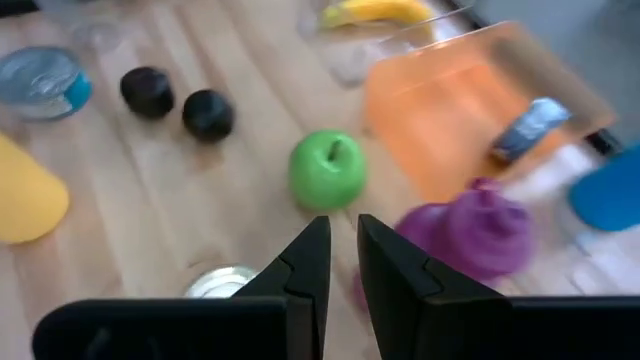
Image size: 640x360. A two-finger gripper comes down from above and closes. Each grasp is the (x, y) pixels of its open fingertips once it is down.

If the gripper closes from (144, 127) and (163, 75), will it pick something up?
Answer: Yes

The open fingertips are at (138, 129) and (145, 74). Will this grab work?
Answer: Yes

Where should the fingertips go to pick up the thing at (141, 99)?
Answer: [[119, 111], [182, 89]]

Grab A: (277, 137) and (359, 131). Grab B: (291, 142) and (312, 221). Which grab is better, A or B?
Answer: B

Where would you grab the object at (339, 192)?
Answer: [[282, 162], [369, 187]]

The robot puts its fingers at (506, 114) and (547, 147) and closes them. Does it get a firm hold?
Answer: Yes

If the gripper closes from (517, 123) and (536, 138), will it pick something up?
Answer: No

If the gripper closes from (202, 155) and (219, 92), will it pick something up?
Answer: Yes

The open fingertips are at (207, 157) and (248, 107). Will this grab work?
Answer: No

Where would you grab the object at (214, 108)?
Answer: [[174, 130], [244, 114]]

